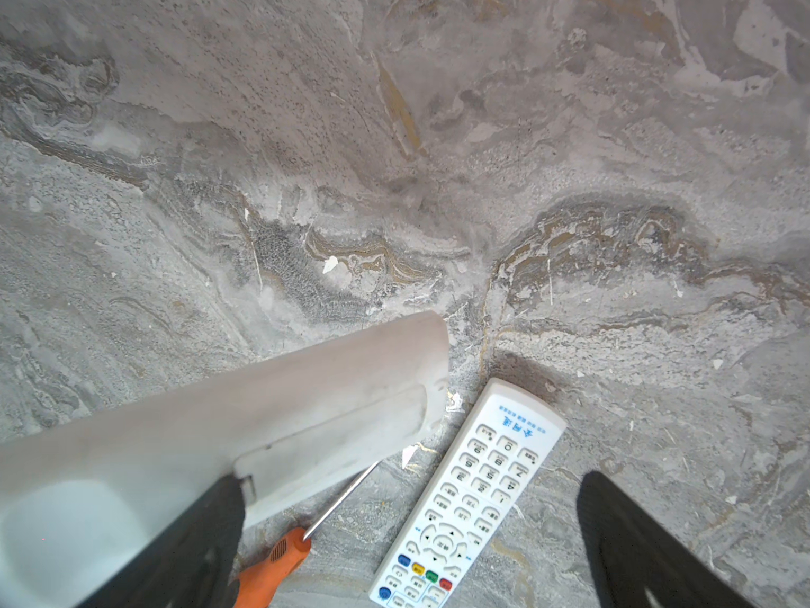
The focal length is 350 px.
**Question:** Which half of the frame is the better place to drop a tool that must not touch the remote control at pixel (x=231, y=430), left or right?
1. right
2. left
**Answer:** 1

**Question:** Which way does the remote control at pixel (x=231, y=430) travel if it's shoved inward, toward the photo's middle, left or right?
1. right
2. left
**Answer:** 1

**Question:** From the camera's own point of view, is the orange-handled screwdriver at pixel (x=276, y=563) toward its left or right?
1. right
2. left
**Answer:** 2

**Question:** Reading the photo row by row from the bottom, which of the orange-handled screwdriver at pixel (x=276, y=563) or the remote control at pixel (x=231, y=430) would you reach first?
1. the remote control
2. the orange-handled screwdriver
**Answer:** 2

